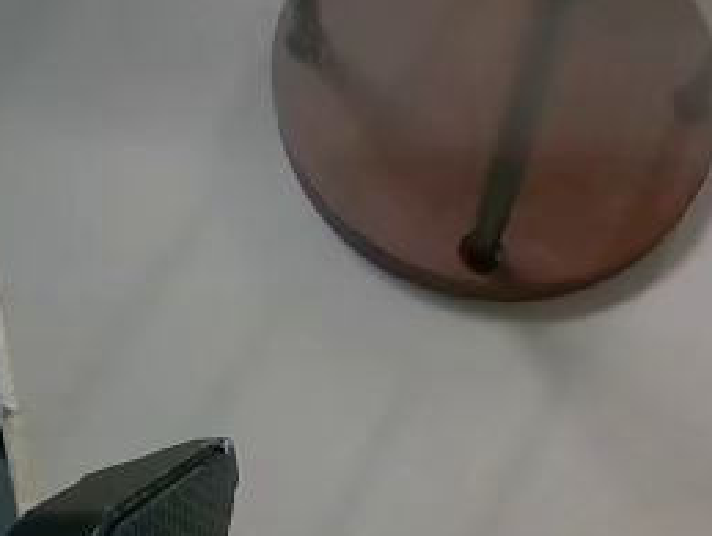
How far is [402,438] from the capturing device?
9.31 inches

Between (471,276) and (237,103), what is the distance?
68 millimetres

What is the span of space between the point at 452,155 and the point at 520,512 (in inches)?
3.22

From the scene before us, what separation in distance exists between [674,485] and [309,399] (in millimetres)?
83

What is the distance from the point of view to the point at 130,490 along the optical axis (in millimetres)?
84

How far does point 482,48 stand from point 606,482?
0.344 ft

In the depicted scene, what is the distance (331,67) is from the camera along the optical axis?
256 mm

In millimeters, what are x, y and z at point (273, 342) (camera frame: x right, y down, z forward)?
(-18, 17, 243)

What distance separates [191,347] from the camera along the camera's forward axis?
242 mm

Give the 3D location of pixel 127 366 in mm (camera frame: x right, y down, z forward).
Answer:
(-48, 22, 240)

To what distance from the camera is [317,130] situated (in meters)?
0.251

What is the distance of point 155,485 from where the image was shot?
0.282ft

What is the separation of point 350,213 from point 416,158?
2.0cm

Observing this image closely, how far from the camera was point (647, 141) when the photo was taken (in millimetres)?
254

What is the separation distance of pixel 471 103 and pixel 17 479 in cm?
12.9

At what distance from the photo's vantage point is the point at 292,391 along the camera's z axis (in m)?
0.239

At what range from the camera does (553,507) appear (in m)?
0.232

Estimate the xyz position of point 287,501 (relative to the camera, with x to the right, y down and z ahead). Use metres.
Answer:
(-0.014, 0.050, 0.231)
